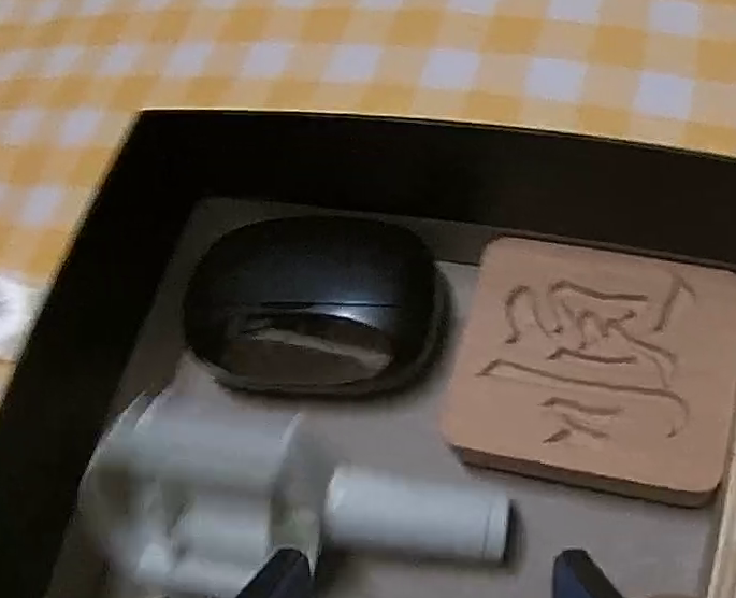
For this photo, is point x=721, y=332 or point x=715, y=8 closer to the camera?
point x=721, y=332
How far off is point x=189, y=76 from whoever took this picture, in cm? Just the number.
32.5
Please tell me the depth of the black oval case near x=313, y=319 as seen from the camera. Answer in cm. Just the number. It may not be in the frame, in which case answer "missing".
22.5
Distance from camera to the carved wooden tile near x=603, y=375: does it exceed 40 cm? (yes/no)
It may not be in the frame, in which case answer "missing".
no
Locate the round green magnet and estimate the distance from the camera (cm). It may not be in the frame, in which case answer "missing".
missing
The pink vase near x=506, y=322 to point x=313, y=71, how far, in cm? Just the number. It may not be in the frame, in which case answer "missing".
missing
